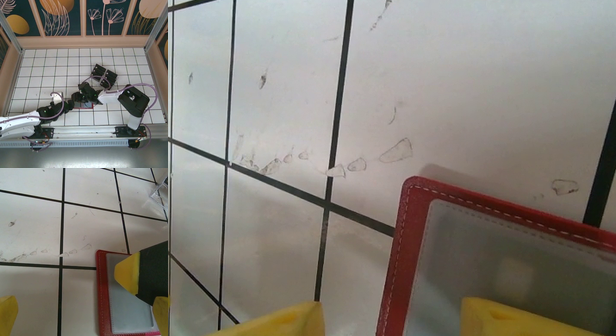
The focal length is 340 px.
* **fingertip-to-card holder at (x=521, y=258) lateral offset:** right: 36 millimetres
